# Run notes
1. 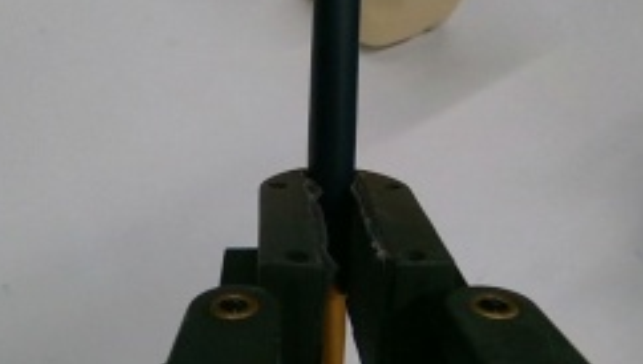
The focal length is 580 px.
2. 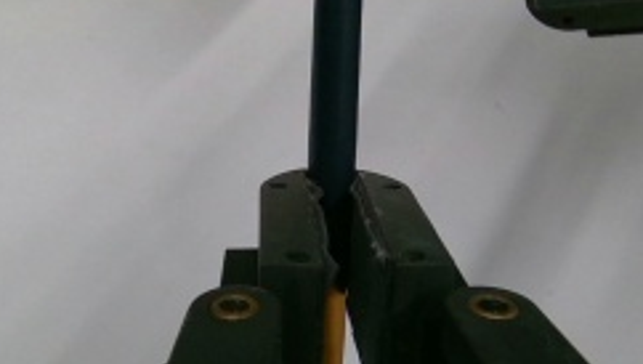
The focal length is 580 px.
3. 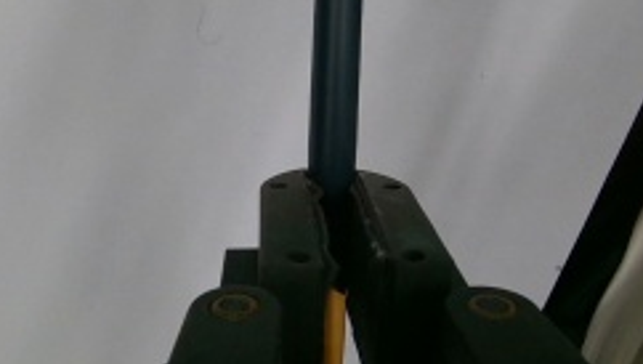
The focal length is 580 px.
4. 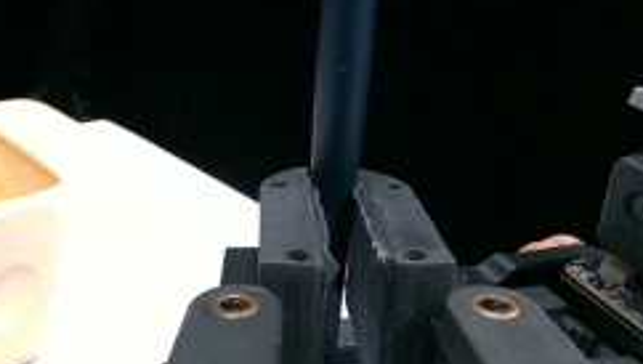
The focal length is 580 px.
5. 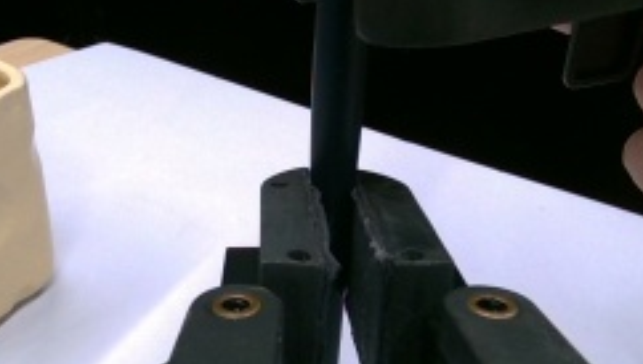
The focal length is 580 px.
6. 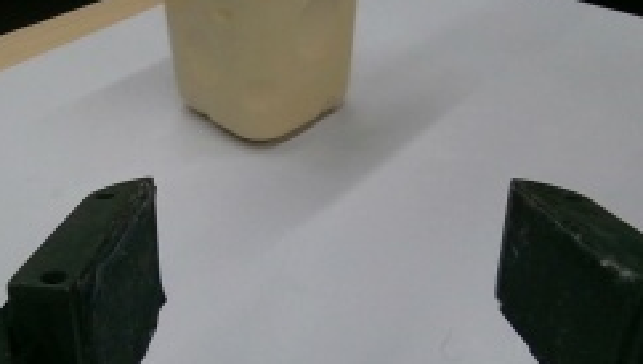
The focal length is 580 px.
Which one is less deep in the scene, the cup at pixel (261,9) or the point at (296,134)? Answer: cup at pixel (261,9)
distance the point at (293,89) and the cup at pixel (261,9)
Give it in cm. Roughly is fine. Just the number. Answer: 5
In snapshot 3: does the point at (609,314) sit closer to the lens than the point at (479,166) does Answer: no
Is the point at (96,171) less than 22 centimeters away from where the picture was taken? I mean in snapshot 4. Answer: no
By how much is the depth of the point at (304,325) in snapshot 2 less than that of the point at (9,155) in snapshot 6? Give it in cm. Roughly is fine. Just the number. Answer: 22
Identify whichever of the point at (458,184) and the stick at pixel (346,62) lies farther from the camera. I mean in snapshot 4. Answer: point at (458,184)
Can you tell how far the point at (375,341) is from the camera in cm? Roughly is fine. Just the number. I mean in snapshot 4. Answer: 9
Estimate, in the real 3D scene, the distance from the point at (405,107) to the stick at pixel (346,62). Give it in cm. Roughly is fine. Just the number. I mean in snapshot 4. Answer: 73
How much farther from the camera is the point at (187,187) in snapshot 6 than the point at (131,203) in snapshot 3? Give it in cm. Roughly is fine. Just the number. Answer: 9
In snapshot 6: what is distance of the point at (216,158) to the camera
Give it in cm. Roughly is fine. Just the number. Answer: 31
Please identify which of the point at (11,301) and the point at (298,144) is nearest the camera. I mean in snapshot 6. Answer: point at (11,301)
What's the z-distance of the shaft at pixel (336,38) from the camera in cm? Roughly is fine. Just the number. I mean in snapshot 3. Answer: 12
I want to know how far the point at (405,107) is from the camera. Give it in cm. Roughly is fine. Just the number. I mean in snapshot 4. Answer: 82
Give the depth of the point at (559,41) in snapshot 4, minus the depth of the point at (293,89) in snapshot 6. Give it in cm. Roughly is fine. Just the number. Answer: 40
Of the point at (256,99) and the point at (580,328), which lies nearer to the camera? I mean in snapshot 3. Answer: point at (256,99)
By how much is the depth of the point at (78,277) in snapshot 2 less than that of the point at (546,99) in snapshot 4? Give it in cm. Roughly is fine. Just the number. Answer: 50
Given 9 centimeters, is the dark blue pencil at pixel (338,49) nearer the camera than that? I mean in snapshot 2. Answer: no
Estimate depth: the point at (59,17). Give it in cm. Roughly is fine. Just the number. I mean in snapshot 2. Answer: 26
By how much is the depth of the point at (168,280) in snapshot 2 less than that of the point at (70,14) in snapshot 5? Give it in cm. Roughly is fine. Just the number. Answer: 104
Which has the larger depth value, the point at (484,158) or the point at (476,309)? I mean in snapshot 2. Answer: point at (484,158)
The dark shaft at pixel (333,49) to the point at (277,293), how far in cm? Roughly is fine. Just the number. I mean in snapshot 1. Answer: 6
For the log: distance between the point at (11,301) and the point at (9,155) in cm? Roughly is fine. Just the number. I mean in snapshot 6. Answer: 27
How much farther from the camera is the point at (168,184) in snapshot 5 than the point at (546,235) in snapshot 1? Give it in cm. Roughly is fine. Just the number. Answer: 6
